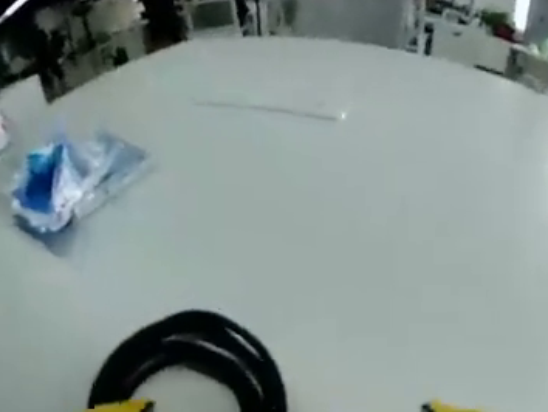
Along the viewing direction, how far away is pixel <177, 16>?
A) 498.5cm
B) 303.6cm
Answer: B)
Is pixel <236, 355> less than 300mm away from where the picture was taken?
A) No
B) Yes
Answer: B)
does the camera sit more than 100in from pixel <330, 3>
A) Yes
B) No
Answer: B)
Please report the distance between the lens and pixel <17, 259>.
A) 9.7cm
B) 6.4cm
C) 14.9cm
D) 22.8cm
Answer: D)
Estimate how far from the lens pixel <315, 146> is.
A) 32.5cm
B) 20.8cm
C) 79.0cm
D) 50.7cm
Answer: A)
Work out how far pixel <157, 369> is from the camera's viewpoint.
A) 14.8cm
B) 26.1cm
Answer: A)
